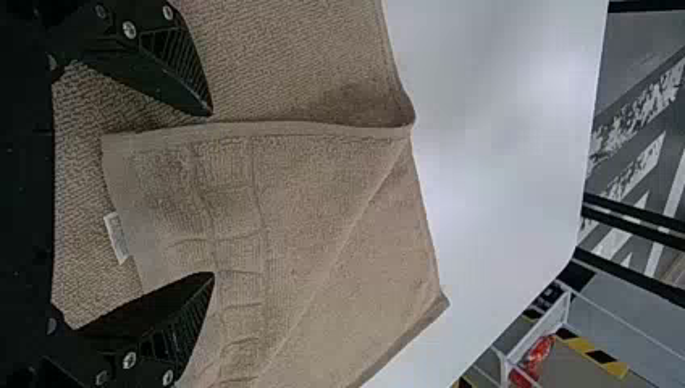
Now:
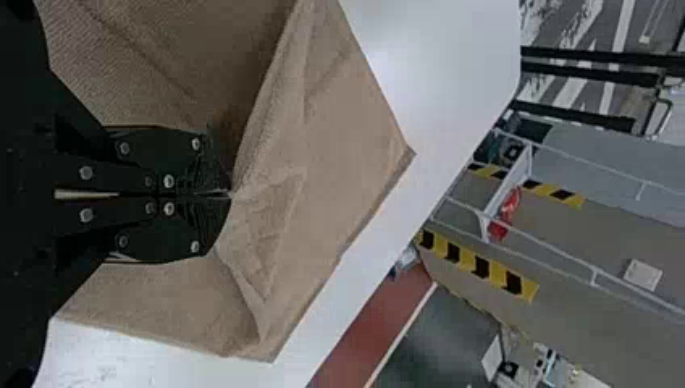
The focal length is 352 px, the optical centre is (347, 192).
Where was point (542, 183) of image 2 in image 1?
[578, 336]
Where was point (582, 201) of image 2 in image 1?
[624, 370]
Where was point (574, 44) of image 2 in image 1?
[625, 192]
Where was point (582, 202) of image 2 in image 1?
[625, 373]
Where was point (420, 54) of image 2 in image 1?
[470, 223]
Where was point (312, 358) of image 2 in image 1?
out of view
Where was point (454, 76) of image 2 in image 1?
[503, 246]
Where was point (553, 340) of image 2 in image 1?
out of view
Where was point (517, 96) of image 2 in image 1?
hidden
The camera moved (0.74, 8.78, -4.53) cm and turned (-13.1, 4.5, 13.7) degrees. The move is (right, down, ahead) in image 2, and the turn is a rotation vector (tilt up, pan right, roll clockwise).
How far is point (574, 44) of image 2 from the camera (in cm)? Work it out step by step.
Match in image 1: (625, 192)
Lens distortion: small
Without the rotation = (625, 192) rotated by (13.1, -4.5, -13.7) degrees = (577, 50)
Parallax in y = 50 - 44 = 6 px, too small to triangulate
Depth: about 351.6 cm
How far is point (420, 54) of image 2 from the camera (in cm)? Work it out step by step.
Match in image 1: (470, 223)
Lens distortion: small
Without the rotation = (470, 223) rotated by (13.1, -4.5, -13.7) degrees = (436, 116)
Parallax in y = 116 - 54 = 62 px
Pixels from centre = 116 - 192 = -76 px
Depth = (focal length * move down - pixels from centre * move ahead) / parallax = (352 * 8.78 - (-76) * (-4.53)) / 62 = (3090.56 - 344.28) / 62 = 2746.28 / 62 = 44.3 cm
